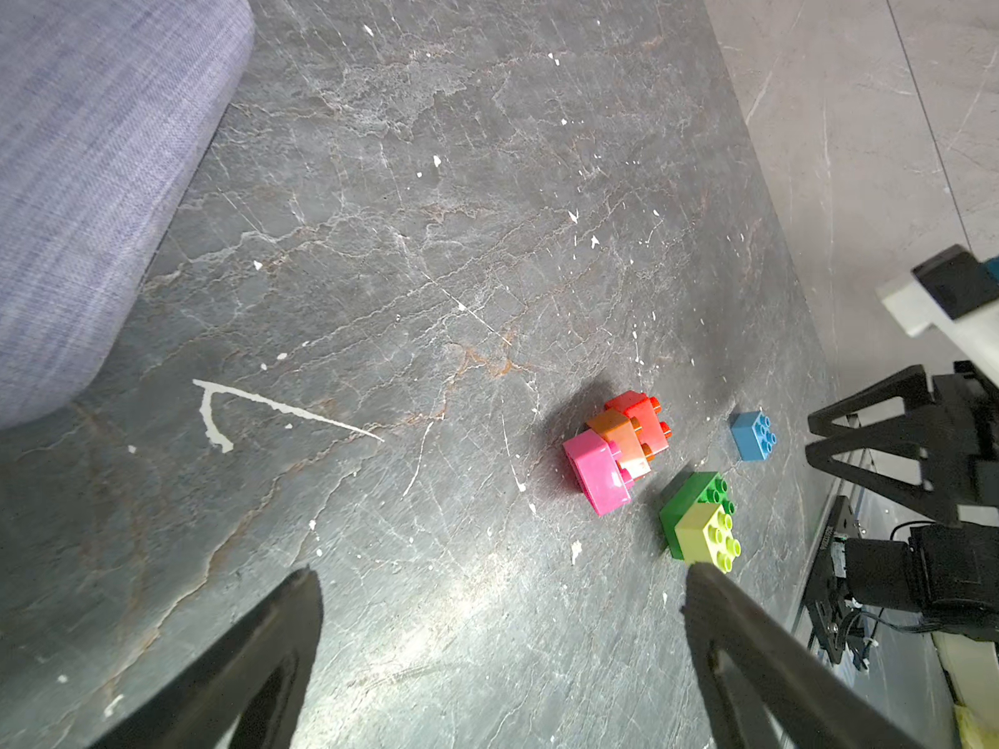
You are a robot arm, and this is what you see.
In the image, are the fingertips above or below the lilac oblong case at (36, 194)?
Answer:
The fingertips appear below the lilac oblong case at (36, 194) in the image.
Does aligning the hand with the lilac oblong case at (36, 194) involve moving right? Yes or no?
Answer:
No.
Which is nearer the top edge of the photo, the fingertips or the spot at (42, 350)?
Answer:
The spot at (42, 350) is nearer the top of the photo than the fingertips.
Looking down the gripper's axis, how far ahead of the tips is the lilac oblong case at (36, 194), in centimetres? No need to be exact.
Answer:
Still 4 centimetres.
